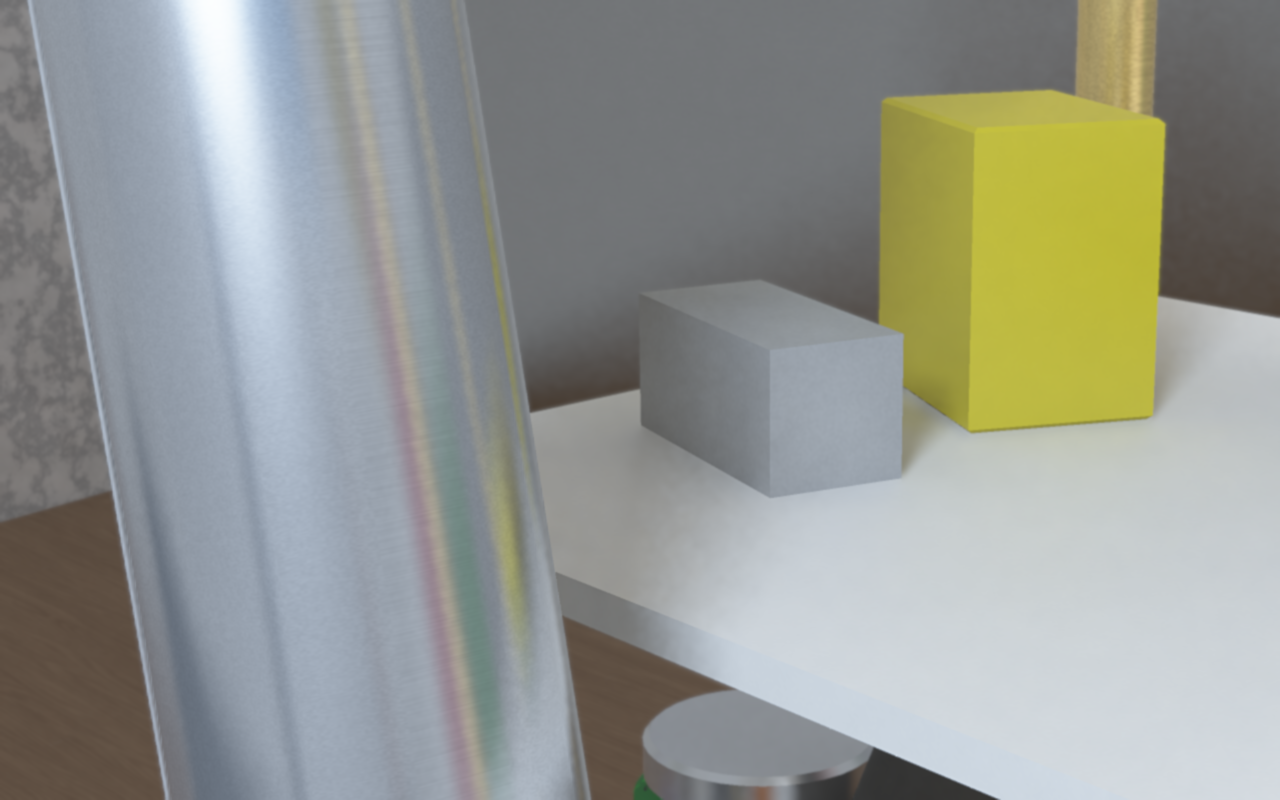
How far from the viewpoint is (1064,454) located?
409 mm

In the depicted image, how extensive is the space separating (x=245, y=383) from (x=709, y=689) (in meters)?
3.064

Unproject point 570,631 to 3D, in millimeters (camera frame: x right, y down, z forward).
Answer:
(-110, 367, 3511)

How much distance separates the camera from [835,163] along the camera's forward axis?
390.1 cm

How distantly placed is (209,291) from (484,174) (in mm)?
37

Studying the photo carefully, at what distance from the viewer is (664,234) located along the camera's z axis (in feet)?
13.726

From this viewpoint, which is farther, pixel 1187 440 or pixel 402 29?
pixel 1187 440

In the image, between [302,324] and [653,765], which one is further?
[653,765]

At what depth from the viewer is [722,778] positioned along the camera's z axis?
645 millimetres

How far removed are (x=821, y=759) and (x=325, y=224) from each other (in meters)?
0.447

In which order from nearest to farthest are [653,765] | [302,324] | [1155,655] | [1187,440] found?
[302,324], [1155,655], [1187,440], [653,765]

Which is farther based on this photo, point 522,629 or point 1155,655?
point 1155,655

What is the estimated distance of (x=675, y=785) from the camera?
0.655m

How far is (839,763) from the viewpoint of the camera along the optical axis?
65.2 centimetres

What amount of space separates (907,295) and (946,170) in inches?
1.39

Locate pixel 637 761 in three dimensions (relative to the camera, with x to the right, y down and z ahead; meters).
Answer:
(-0.003, 0.492, 3.019)

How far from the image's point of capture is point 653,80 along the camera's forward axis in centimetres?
412.5

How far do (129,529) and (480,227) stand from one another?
5.2 centimetres

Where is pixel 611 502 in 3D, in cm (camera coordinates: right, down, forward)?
(-0.5, 1.8, 38.5)

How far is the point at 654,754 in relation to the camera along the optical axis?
0.664 metres

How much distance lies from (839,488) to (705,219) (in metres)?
3.740

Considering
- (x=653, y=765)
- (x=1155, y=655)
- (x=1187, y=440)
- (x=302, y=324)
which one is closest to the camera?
(x=302, y=324)

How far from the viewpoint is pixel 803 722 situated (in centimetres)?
68.2
